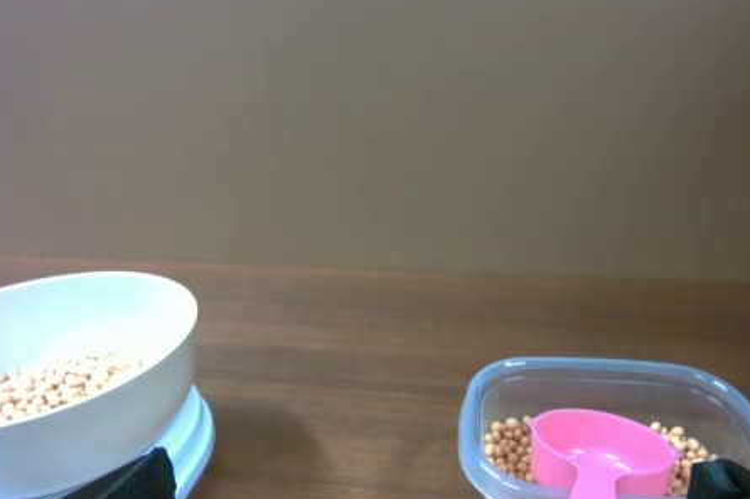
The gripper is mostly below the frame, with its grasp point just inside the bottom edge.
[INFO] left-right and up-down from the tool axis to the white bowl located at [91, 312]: 242mm left, 102mm down
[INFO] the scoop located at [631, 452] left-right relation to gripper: right
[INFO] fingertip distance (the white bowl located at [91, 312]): 368mm
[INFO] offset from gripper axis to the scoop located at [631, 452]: 107mm right, 143mm down
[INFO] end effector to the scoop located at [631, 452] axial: 170mm
